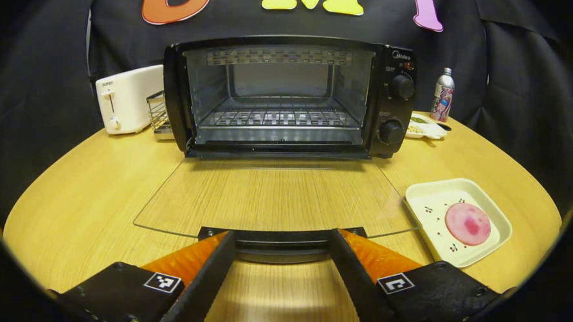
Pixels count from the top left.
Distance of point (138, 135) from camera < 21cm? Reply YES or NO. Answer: NO
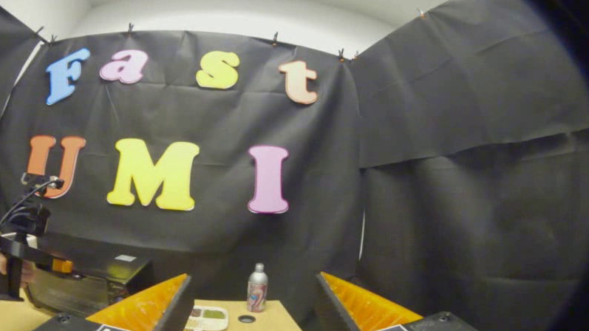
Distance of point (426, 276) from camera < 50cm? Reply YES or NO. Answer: NO
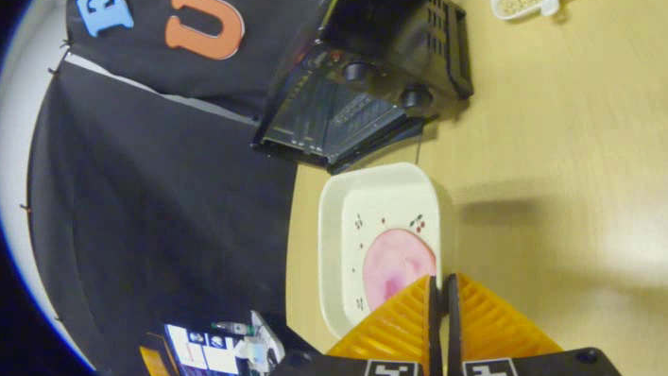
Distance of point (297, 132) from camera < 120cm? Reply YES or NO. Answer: YES
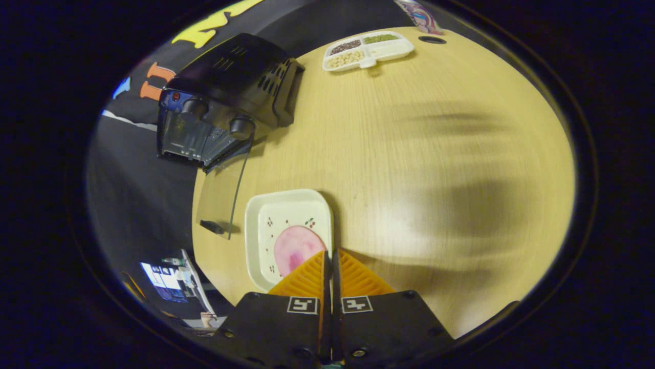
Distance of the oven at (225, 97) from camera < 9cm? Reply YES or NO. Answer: NO
